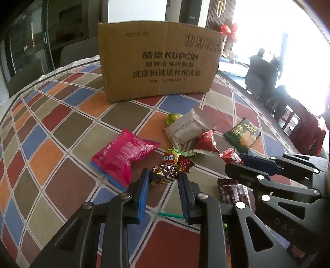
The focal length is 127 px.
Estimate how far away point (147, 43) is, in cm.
14.8
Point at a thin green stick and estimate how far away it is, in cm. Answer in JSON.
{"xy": [169, 215], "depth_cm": 11.5}
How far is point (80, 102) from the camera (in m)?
0.223
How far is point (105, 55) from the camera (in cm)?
14.3
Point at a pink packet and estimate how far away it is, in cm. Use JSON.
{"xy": [123, 156], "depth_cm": 12.7}
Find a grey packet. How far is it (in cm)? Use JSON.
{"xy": [188, 128], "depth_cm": 15.5}
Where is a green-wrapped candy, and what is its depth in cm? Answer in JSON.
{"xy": [173, 156], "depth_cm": 13.6}
